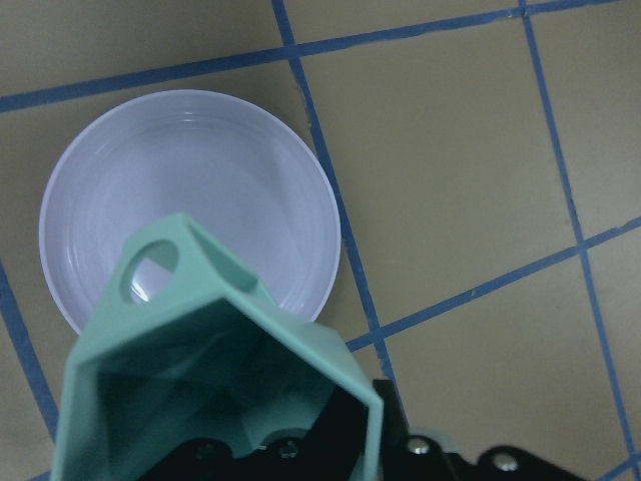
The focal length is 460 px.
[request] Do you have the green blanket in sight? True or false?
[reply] false
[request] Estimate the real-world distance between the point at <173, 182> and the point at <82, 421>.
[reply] 229 mm
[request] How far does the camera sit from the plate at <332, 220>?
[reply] 352 mm
